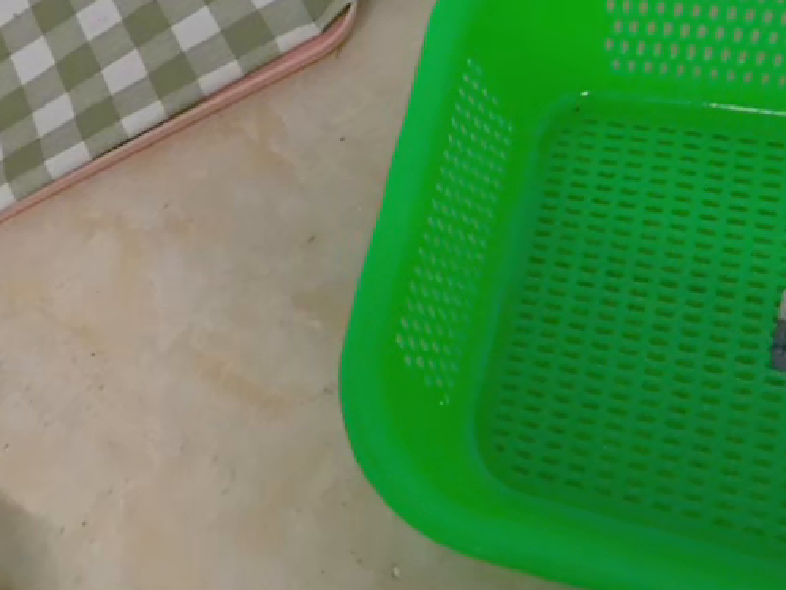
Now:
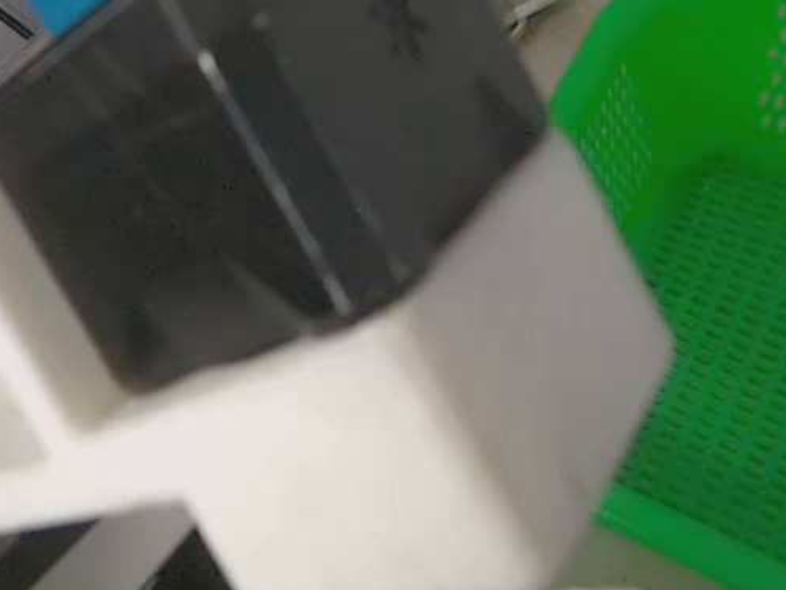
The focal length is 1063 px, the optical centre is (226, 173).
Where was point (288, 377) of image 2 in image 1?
moved
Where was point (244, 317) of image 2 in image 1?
moved
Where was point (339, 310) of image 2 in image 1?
moved
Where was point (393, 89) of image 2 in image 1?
moved
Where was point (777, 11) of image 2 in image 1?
out of view
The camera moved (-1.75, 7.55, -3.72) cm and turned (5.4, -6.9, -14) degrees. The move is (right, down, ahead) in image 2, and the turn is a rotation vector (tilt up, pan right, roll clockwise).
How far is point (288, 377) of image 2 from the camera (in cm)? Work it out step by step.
Same point in image 1: it moved, so can't triangulate
Depth ≈ 7.0 cm
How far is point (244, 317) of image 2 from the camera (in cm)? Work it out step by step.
Same point in image 1: it moved, so can't triangulate
Depth ≈ 7.2 cm
